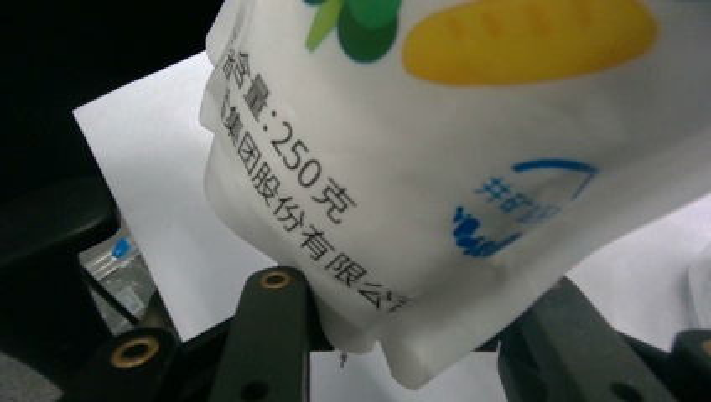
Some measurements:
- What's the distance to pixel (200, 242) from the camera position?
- around 0.193 meters
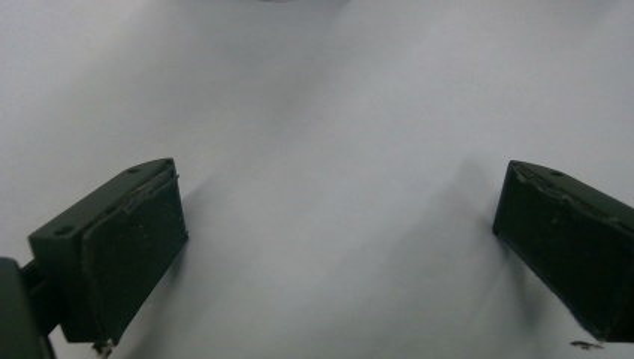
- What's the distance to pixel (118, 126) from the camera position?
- around 0.110 meters
